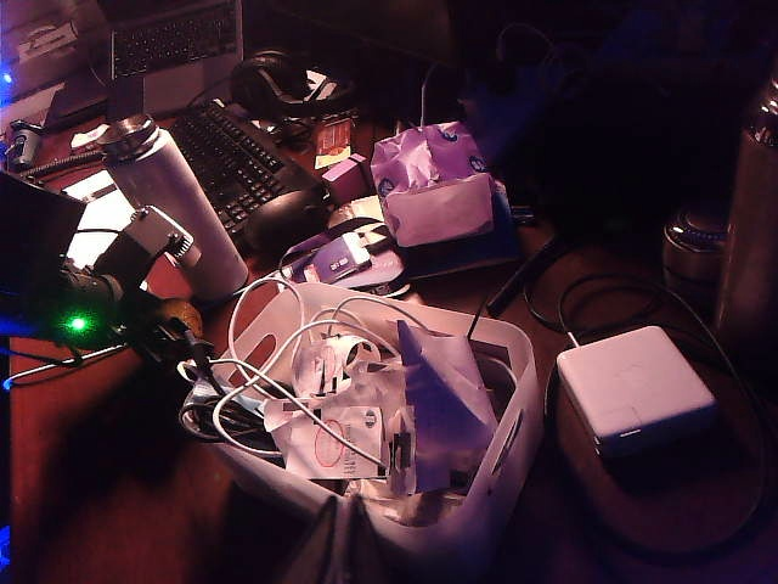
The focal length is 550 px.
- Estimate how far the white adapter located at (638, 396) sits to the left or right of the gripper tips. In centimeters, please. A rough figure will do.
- Looks like 17 centimeters to the right.
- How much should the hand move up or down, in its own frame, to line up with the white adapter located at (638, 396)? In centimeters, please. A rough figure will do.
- It's 17 centimeters down.
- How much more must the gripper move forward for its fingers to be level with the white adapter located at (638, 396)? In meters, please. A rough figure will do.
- Looks like 0.22 meters.
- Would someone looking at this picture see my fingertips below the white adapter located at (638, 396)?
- Yes.
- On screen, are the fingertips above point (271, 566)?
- Yes.
